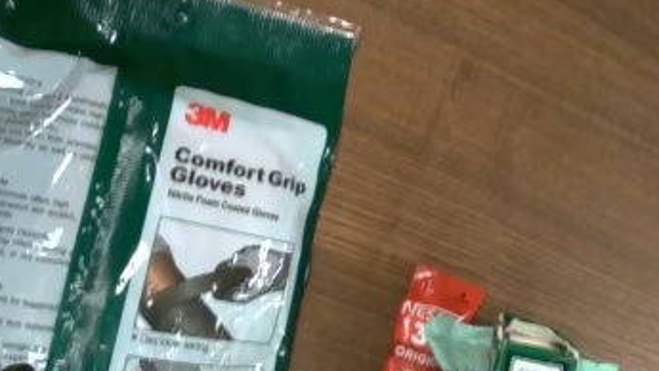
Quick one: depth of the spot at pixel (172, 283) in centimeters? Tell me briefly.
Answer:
I'd estimate 22.1 centimetres.
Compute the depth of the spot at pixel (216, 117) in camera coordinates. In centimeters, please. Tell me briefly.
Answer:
Looks like 23.1 centimetres.
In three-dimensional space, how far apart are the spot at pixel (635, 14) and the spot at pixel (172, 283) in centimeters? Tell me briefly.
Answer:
That's roughly 25.4 centimetres.
